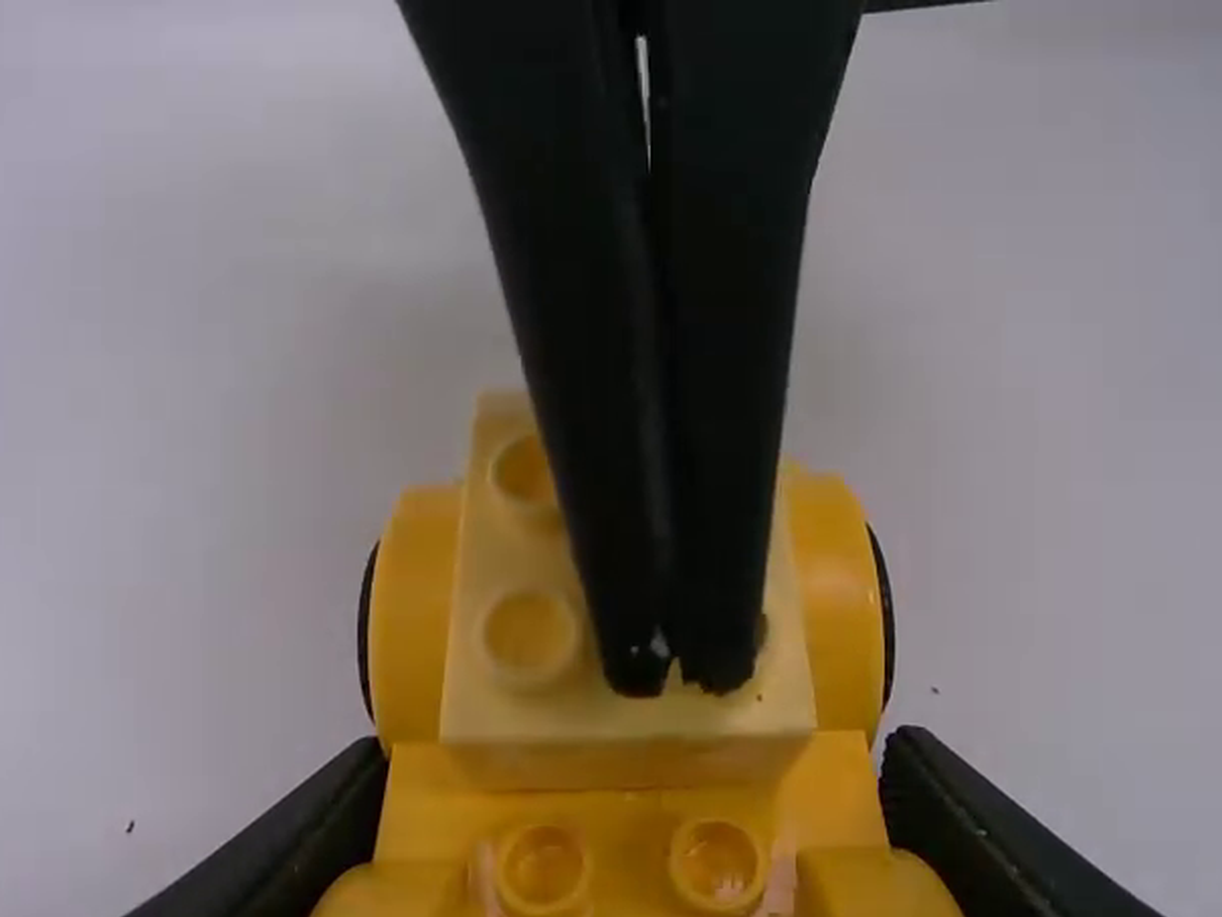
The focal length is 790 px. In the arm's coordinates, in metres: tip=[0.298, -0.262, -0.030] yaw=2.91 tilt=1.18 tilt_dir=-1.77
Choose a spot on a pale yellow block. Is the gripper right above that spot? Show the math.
Pale yellow block: pixel (615, 760)
Going straight down, the gripper lands at: (639, 778)
Gap right in the picture ≈ -0.001 m
Gap up in the picture ≈ -0.008 m (as if seen from straight overhead; perspective puts the point's pixel above the landing spot)
Picture right, in the arm's axes = (cos(yaw), sin(yaw)) = (cos(2.91), sin(2.91)) = (-0.973, 0.230)
Picture up, in the arm's axes = (-sin(yaw), cos(yaw)) = (-0.230, -0.973)
Move = gap right · picture right + gap up · picture up = -0.001 · (-0.973, 0.230) + (-0.008) · (-0.230, -0.973) = (0.003, 0.008) m
Goal = tip + move = (0.298, -0.262) + (0.003, 0.008) = (0.301, -0.254) m
Length of the move = √(0.003² + 0.008²) = 0.009 m
Lined up (within 0.02 m)? 0.009 < 0.02, so yes
